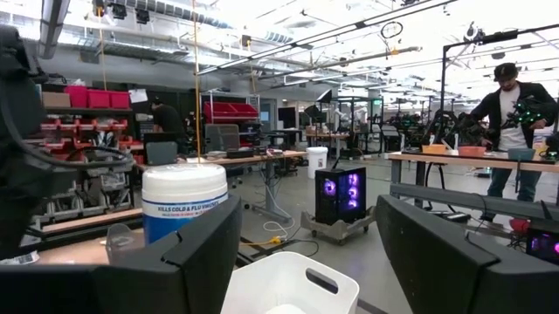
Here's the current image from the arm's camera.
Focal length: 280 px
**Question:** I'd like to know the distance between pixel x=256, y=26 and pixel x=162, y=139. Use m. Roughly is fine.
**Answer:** 2.98 m.

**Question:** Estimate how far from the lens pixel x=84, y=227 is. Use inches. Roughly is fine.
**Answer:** 30 in.

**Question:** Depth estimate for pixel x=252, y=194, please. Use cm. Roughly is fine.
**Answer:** 389 cm.

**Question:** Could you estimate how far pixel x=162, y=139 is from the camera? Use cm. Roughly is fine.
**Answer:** 225 cm.

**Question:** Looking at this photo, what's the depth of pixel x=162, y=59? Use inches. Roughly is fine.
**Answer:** 191 in.

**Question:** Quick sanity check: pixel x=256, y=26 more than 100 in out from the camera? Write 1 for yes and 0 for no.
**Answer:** 1

